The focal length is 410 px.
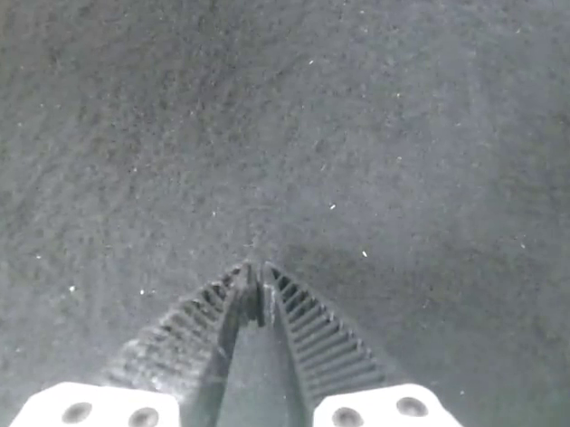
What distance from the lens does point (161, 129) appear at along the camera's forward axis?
14.4cm

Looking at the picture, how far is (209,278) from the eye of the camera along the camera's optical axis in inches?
5.54

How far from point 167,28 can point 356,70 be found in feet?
0.22

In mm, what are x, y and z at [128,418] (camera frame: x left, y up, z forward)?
(27, -36, 72)

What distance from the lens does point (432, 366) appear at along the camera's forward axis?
0.422 feet

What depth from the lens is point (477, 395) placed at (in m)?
0.13

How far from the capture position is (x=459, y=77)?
0.14m

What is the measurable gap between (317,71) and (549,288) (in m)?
0.11

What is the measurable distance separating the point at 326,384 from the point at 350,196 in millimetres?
72

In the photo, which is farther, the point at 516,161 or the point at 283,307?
the point at 516,161

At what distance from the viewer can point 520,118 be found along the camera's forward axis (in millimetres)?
140

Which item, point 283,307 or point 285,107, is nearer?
point 283,307

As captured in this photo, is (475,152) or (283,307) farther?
(475,152)

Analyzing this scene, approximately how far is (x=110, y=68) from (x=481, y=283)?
14.7cm

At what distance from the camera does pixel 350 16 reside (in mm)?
144

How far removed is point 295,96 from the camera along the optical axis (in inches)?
5.66

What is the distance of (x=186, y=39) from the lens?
0.475 feet

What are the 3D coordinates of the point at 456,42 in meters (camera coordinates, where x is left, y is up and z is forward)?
(-0.059, 0.059, 0.142)

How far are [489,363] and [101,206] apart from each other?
0.14 m

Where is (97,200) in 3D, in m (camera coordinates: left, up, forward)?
(0.066, 0.005, 0.143)
